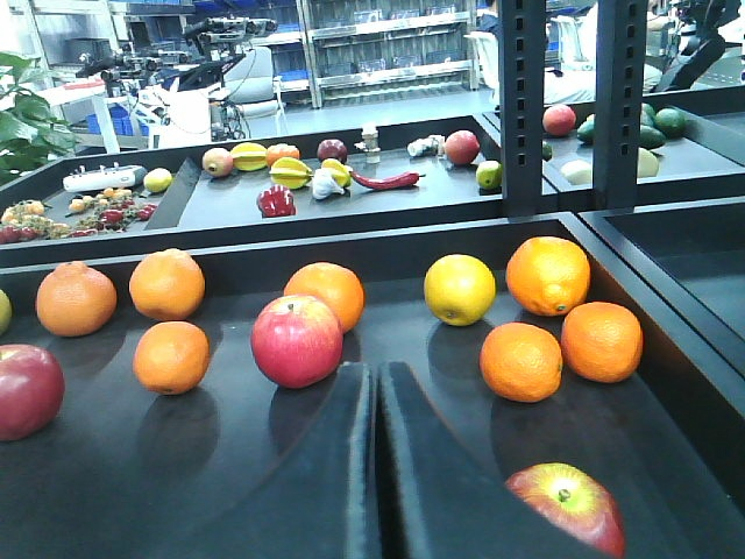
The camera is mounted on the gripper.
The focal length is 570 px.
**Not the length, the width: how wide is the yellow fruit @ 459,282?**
3.2 inches

